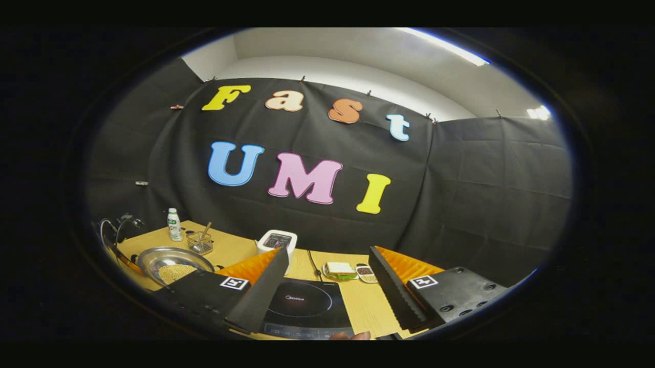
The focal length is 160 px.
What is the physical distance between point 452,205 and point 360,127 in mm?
796

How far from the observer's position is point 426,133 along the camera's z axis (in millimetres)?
876

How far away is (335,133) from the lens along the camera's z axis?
2.606ft

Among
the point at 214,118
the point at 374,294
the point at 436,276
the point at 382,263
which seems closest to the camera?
the point at 436,276

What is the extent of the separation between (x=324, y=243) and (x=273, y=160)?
60.0cm

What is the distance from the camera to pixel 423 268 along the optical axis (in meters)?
0.085

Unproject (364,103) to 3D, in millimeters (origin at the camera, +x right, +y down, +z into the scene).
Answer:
(235, -678, 794)

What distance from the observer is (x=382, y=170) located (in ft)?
2.820

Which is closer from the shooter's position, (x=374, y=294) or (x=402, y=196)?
(x=374, y=294)

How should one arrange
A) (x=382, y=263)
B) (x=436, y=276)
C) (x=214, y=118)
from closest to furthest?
(x=436, y=276), (x=382, y=263), (x=214, y=118)

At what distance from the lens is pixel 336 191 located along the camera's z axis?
832mm

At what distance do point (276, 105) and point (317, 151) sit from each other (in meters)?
0.443

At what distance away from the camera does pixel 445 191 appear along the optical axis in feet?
2.556

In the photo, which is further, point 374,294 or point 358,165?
point 358,165

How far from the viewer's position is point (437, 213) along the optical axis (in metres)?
0.810

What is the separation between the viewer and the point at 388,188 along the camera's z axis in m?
0.879

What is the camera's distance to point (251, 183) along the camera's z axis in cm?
76.7

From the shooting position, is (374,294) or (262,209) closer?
(374,294)

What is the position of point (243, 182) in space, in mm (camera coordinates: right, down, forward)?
(-473, -86, 767)

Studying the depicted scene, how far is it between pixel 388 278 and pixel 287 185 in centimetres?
75.7

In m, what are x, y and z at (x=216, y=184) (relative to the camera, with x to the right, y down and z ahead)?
(-0.666, -0.078, 0.732)

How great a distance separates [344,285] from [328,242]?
15.23 inches

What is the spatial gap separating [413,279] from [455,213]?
0.962 meters
